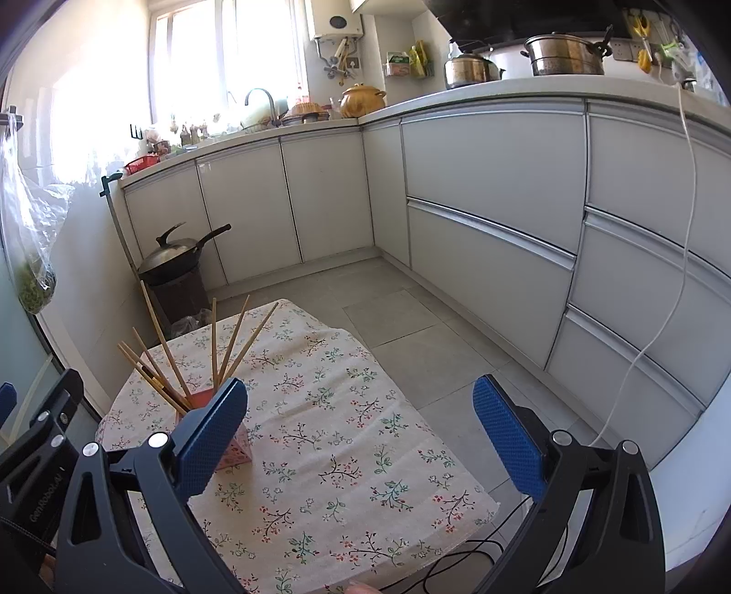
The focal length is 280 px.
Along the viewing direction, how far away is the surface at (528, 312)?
25.4 inches.
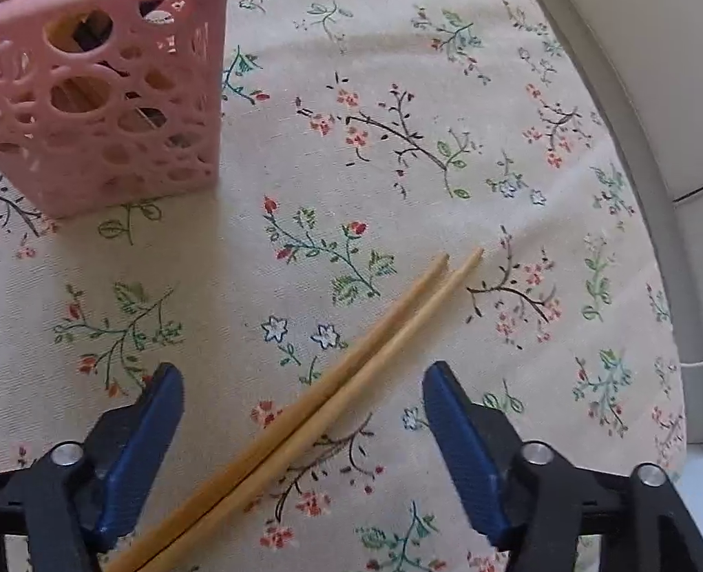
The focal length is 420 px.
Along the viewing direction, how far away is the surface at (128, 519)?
2.5 inches.
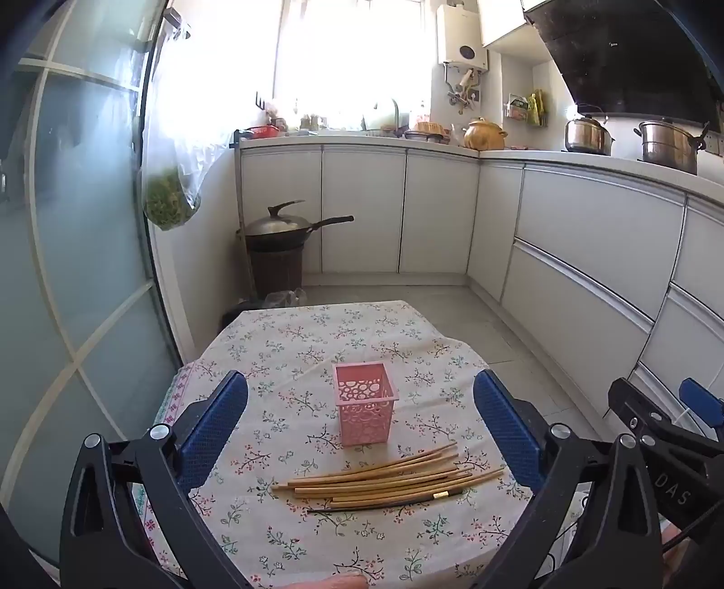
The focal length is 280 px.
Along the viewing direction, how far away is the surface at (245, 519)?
9.4 inches.
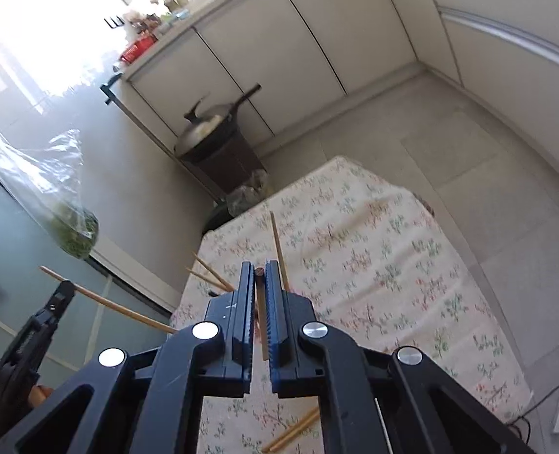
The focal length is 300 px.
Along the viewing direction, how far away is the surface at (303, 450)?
14.3 inches.
